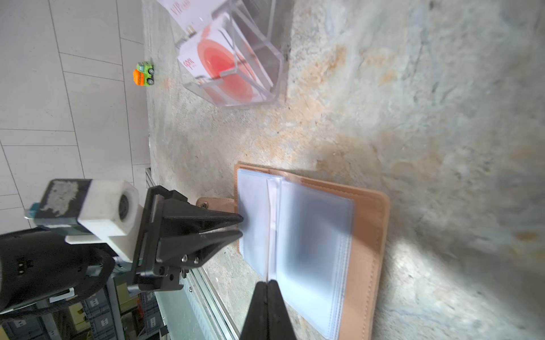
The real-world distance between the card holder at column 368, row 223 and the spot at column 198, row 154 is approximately 26.7 cm.
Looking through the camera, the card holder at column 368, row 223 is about 10.8 cm away.
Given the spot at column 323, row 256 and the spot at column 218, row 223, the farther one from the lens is the spot at column 218, row 223.
